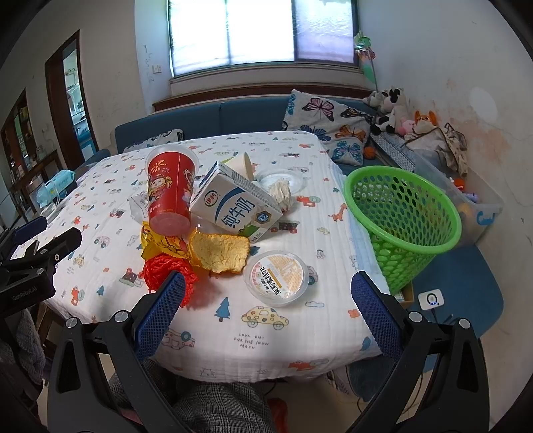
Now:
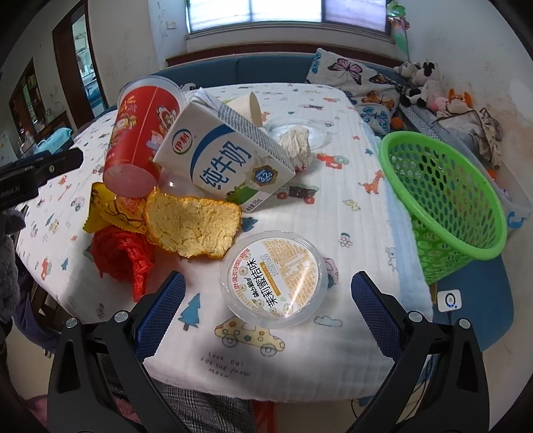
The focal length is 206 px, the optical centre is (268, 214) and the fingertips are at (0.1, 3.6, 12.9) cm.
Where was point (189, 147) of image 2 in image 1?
[215, 201]
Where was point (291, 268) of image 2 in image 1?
[286, 271]
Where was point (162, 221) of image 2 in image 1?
[199, 251]
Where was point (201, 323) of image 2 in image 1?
[231, 315]
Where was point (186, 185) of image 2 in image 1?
[209, 226]
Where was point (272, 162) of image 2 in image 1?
[267, 208]
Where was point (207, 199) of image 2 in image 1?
[226, 235]
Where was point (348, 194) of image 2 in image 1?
[321, 223]
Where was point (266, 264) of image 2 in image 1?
[271, 270]
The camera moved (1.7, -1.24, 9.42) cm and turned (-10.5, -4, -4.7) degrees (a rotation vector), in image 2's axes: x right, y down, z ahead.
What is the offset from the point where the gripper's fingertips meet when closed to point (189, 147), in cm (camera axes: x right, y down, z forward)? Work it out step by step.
Match in image 1: (215, 201)
Lens distortion: too large to triangulate
Depth by eye ~ 14.3 cm
Right of the camera ~ -6.0 cm
Down from the camera ~ -5.2 cm
Offset = (right, down, depth) - fingertips = (-6.0, -5.2, 14.3) - (0.1, 3.6, 12.9) = (-6.1, -8.8, 1.4) cm
Is that point where the fingertips would close? no
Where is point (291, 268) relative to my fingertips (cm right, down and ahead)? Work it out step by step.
Match in image 1: (286, 271)
Lens distortion: small
Without the rotation = (286, 271) rotated by (10.5, 4, 4.7) degrees = (297, 234)
Disparity in y = 234 - 268 = -34 px
Pixels from centre = 234 - 214 = 20 px
Depth = (focal length * move down - pixels from centre * move ahead) / disparity = (206 * (-1.24) - 20 * 9.42) / (-34) = (-255.44 - 188.4) / (-34) = -443.84 / (-34) = 13.1 cm
Right of the camera = (x - centre x) * depth / focal length = (291 - 268) * 13.1 / 206 = 1.5 cm
Down from the camera = (y - centre y) * depth / focal length = (268 - 214) * 13.1 / 206 = 3.4 cm
Offset = (right, down, depth) - fingertips = (1.5, 3.4, 13.1) - (0.1, 3.6, 12.9) = (1.4, -0.2, 0.2) cm
Is that point where the fingertips would close? yes
